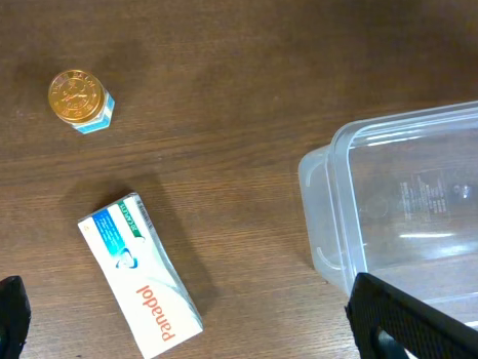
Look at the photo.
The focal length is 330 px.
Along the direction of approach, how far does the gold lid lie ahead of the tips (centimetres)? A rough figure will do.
17 cm

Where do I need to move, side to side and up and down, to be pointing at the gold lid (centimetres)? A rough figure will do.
left 8 cm and up 2 cm

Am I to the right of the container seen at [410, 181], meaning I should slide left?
no

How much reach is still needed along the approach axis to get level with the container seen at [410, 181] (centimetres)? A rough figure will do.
20 cm

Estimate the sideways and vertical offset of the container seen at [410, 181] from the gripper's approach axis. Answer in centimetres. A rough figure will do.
right 20 cm and down 6 cm

